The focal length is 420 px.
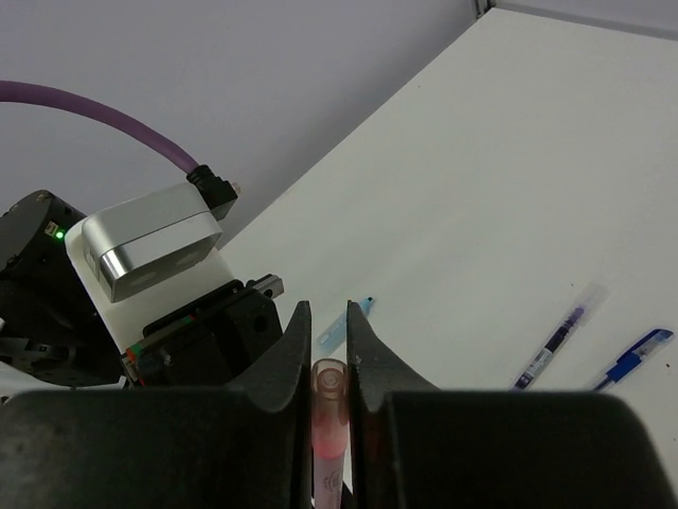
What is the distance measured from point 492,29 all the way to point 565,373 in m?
0.58

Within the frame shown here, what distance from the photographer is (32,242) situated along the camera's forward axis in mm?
189

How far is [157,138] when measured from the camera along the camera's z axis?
165 mm

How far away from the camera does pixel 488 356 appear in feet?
1.38

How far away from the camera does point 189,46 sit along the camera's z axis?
1.843 feet

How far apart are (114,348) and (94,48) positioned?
1.410 feet

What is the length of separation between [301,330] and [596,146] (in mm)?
515

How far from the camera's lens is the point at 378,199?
60.0 cm

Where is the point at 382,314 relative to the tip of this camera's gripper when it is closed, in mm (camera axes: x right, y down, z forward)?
(57, 50, 350)

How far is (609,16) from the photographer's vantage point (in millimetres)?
589

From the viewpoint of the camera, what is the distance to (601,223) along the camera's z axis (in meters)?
0.44

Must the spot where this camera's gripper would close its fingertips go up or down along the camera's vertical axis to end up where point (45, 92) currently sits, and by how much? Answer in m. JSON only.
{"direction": "up", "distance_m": 0.078}

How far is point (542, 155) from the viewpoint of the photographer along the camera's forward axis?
0.52 m

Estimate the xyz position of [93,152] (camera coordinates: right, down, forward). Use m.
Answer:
(-0.339, -0.144, 0.572)

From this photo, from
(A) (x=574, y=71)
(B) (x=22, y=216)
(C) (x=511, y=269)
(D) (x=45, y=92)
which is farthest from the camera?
(A) (x=574, y=71)

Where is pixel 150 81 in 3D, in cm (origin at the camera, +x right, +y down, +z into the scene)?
(-25.5, -23.8, 56.1)

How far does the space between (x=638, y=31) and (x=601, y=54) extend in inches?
2.29

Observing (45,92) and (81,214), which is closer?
(45,92)

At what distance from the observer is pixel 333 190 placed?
65.3 cm

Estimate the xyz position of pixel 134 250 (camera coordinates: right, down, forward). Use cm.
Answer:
(-6.6, -0.2, 13.5)

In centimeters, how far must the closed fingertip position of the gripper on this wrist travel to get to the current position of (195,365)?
6.2

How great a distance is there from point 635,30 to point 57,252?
723 millimetres

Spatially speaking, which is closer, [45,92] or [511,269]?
[45,92]

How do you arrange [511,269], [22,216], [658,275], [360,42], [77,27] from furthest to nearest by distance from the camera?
[360,42], [77,27], [511,269], [658,275], [22,216]

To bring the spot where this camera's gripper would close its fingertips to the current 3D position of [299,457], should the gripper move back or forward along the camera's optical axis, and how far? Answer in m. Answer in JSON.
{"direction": "back", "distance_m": 0.070}

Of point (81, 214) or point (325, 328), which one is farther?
point (325, 328)

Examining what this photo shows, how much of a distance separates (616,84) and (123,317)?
0.62m
